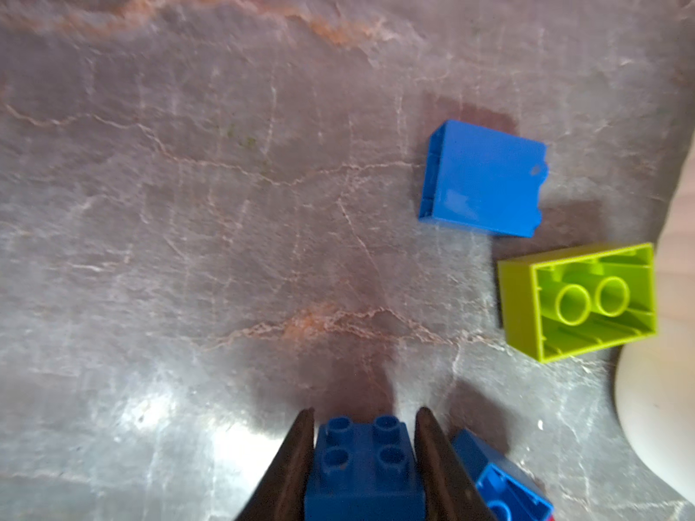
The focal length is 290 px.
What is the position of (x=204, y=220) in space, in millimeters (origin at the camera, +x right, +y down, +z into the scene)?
(-49, -13, 105)

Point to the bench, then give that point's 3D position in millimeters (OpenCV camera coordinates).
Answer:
(131, 226), at (-72, -11, 103)

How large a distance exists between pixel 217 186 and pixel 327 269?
0.047 meters

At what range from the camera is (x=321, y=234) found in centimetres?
10.9

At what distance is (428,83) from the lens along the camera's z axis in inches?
4.30

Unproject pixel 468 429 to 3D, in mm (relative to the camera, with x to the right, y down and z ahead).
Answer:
(50, 65, 119)

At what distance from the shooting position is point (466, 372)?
0.118 meters

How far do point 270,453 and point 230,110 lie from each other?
0.117m

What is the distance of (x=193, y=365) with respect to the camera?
0.107 m

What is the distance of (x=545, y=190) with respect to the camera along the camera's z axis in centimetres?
11.6

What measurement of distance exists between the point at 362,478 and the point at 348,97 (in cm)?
11.2

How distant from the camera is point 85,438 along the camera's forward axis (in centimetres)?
10.6

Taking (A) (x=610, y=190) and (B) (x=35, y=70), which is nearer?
(B) (x=35, y=70)

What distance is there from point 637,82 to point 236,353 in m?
0.193

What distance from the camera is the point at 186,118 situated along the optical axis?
0.102 meters

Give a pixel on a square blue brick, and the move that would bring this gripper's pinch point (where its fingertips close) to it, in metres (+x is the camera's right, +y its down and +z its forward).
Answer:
(364, 465), offset (0.000, 0.001, -0.015)

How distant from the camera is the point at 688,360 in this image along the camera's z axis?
0.094 meters

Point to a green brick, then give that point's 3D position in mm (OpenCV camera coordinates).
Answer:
[577,300], at (82, 13, 100)
